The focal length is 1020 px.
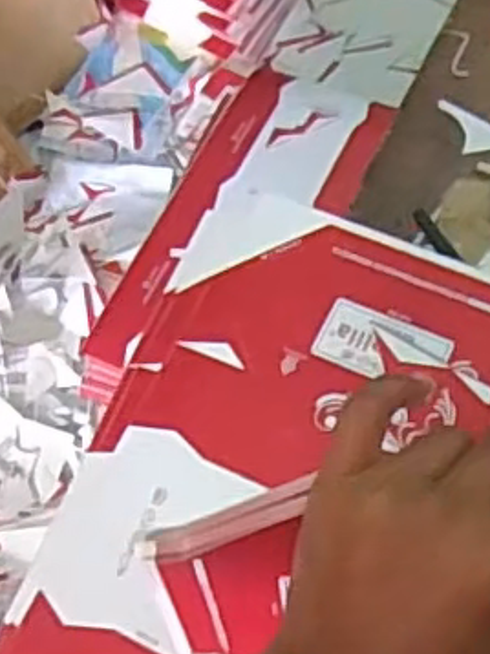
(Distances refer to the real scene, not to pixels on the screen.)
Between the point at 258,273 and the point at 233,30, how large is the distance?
117.3 cm

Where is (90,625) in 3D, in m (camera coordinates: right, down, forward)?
(-0.097, 0.187, 0.649)

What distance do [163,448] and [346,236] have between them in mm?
203

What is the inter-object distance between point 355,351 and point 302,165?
81.1cm

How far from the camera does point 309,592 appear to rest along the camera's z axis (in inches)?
14.48

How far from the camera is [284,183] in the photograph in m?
1.461

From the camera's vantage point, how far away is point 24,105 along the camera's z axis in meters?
1.762

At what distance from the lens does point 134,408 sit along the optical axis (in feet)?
2.344

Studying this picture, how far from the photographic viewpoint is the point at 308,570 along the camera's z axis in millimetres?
371

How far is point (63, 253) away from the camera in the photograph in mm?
1664

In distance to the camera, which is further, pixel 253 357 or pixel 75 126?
pixel 75 126

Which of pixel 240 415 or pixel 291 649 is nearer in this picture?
pixel 291 649

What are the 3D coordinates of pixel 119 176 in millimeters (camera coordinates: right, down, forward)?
(-216, -261, 1760)

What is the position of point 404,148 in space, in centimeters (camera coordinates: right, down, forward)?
(13.8, -15.4, 87.5)

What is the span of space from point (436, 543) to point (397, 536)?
0.044 feet

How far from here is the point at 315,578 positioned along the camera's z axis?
1.206ft

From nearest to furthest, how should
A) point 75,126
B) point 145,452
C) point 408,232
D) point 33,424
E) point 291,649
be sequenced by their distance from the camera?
point 291,649
point 145,452
point 408,232
point 33,424
point 75,126

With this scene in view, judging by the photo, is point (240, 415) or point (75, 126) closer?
point (240, 415)

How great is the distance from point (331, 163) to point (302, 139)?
0.057m

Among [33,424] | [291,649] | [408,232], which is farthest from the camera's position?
[33,424]

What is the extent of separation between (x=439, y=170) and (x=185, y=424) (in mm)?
328

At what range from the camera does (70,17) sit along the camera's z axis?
1800mm

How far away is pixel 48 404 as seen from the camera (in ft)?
5.046
